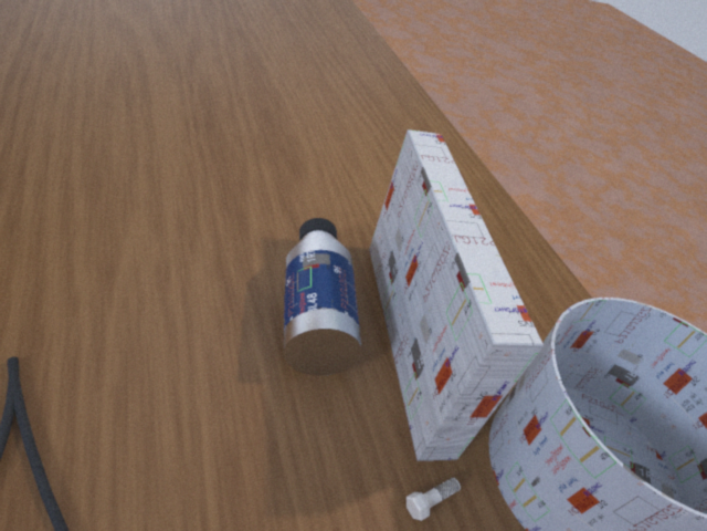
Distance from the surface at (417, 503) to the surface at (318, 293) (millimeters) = 135
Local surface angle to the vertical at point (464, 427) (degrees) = 0
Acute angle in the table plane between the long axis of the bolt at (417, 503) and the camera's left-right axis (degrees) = 31
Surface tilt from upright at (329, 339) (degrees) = 0
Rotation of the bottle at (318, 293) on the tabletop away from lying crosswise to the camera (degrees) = 86
